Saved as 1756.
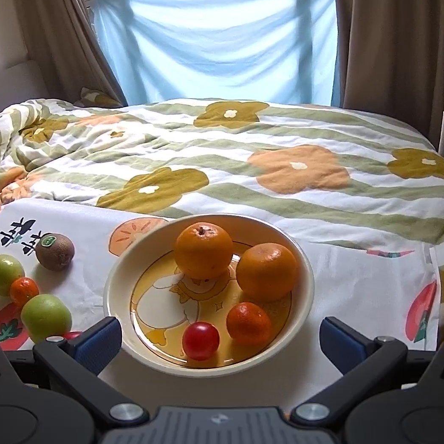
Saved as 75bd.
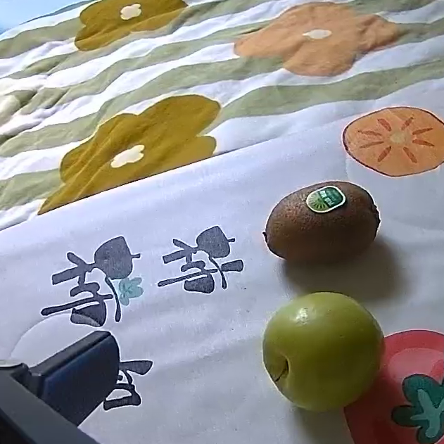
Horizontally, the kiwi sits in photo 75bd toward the right.
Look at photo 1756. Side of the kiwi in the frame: left.
